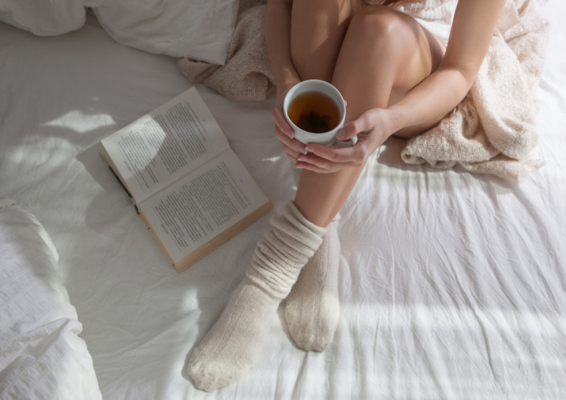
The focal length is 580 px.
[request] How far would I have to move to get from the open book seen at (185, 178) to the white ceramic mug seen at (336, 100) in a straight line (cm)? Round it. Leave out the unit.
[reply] 40
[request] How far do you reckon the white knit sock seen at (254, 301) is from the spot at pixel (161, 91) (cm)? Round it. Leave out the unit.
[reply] 46
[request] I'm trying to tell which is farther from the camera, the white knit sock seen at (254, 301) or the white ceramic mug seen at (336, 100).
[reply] white knit sock
